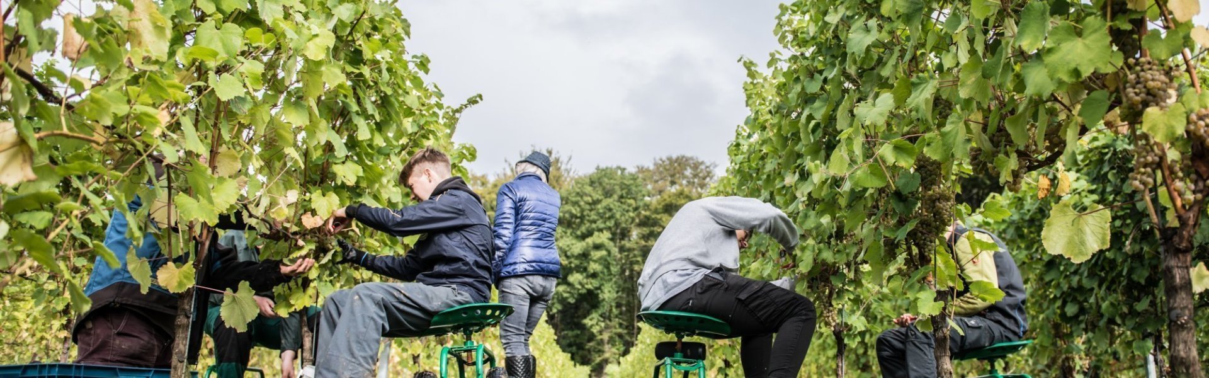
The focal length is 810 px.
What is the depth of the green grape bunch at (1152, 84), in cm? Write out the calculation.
Endpoints: (1141, 57), (1141, 111)
True size: about 10.9 cm
Size in the image = 111 - 57 = 54 px
Depth = focal length * true size / size in the image = 810 * 10.9 / 54 = 163.5 cm
